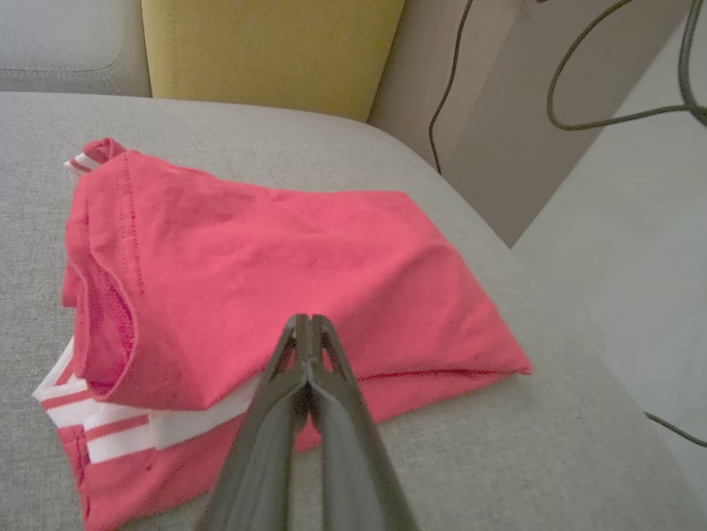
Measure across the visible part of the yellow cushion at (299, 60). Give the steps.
Physical size ≈ 30.8 cm
Edges: (148, 60), (385, 60)
Size in pixels = 385 - 148 = 237 px
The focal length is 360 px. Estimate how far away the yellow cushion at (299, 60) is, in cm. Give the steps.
Depth = focal length * physical size / size in pixels = 360 * 30.8 / 237 = 46.8 cm
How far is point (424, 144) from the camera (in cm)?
45.7
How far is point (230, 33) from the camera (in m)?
0.407
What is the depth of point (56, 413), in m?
0.128
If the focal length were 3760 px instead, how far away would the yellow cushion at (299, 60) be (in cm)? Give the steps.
Depth = focal length * physical size / size in pixels = 3760 * 30.8 / 237 = 488.6 cm
